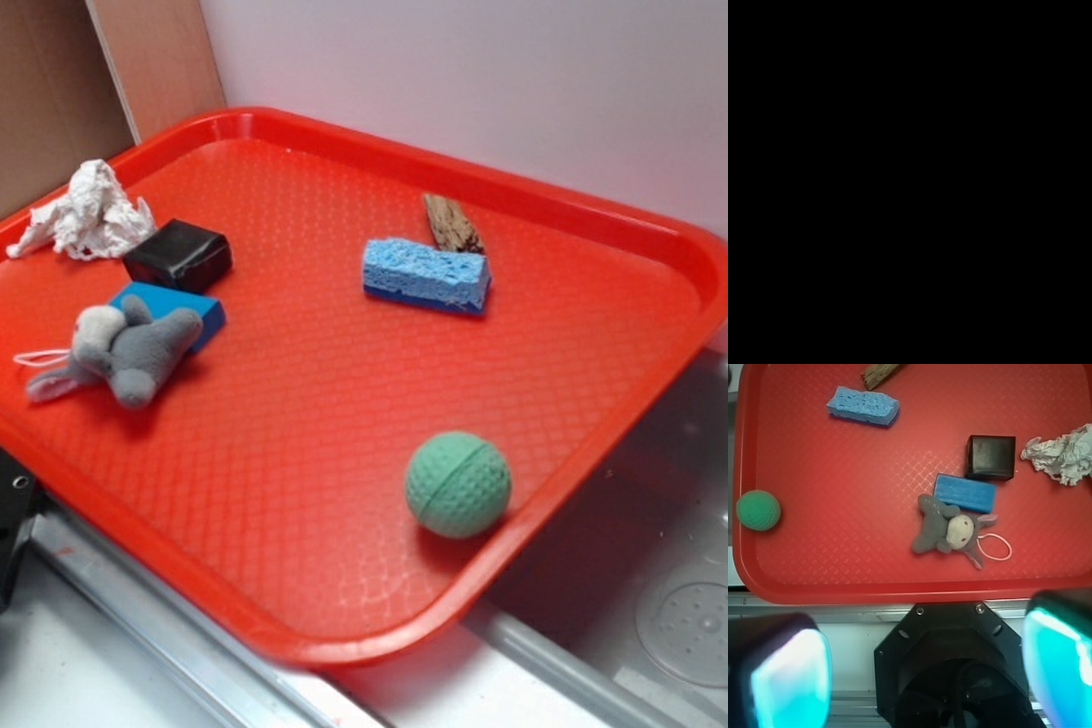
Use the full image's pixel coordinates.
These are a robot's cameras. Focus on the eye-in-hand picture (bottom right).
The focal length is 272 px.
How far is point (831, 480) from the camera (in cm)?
27.7
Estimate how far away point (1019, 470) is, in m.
0.28
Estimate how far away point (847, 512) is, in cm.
27.5
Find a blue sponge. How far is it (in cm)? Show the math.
Location: (863, 406)
Endpoints: (831, 399), (897, 413)
Span in the image = sqrt((897 - 831)**2 + (413 - 399)**2) = 67 px
Physical span ~ 6.8 cm
Depth = focal length * physical span / span in the image = 272 * 6.8 / 67 = 27.6 cm
